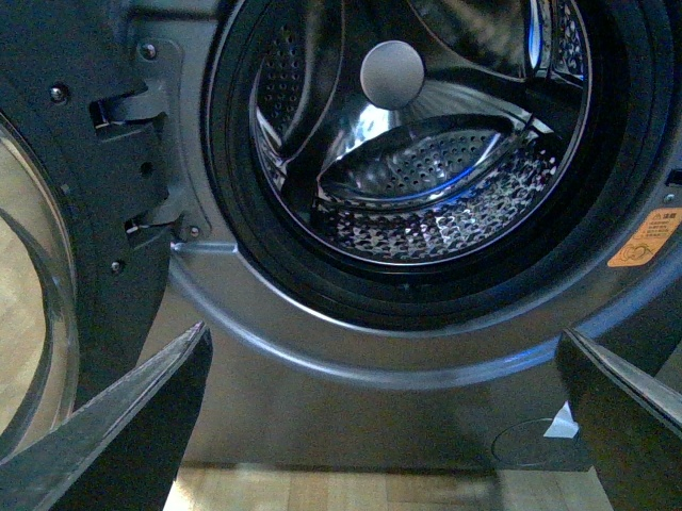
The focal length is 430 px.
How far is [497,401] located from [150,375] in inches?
21.20

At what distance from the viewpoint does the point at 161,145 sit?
0.340 m

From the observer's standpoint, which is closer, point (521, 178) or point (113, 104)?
point (113, 104)

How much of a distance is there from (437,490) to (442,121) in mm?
607

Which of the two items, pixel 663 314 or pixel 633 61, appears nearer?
pixel 633 61

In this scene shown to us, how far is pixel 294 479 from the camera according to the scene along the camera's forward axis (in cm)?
63.9

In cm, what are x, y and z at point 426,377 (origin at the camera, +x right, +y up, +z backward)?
(10.2, -13.8, -50.6)

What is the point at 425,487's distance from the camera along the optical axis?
63.8 centimetres

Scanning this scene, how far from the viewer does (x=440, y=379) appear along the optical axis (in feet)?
1.651

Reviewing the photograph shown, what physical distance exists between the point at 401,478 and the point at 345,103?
2.055 feet

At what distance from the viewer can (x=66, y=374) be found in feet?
0.805

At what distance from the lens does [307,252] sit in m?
0.466

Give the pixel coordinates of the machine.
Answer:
[352, 415]

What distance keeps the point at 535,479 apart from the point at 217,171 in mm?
646

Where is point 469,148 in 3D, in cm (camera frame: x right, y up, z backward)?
(21.4, 18.8, -70.5)

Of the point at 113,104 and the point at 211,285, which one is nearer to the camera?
the point at 113,104

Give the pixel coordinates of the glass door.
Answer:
(43, 266)

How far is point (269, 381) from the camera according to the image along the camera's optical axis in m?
0.518

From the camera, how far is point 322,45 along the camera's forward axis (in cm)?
66.6
